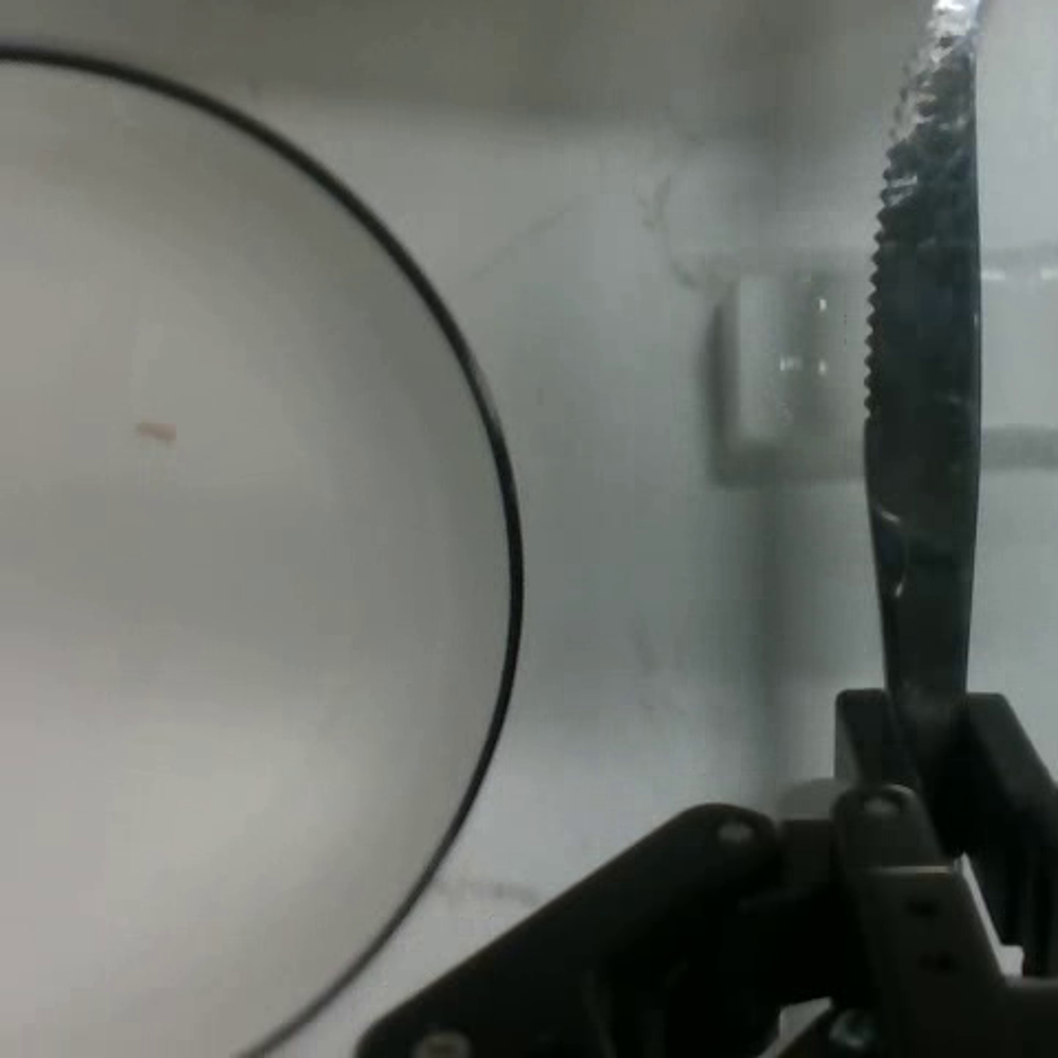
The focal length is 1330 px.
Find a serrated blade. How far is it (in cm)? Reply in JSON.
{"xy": [922, 364], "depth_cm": 16.9}
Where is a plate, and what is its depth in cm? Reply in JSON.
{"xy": [261, 523], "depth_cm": 23.6}
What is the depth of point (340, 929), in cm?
22.5
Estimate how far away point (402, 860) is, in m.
0.223
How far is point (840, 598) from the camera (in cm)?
24.3
